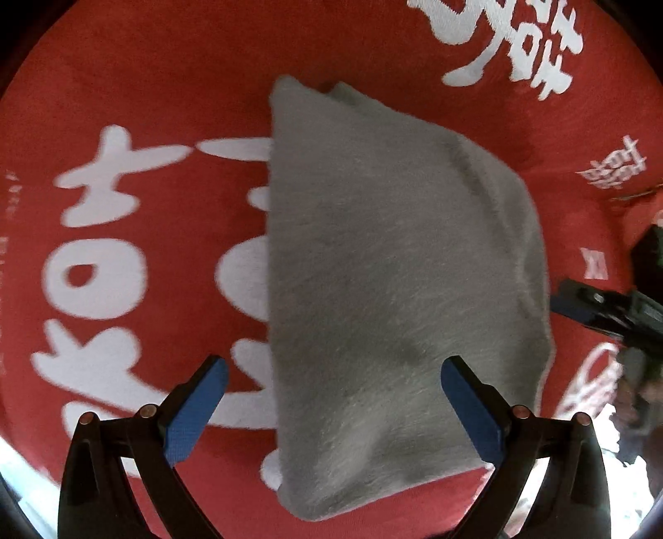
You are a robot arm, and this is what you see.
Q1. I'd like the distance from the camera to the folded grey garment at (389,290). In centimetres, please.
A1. About 11.8 cm.

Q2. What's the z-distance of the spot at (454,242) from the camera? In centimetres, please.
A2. About 13.1 cm.

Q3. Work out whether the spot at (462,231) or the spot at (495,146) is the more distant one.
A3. The spot at (495,146).

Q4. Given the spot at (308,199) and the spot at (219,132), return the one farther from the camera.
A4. The spot at (219,132).

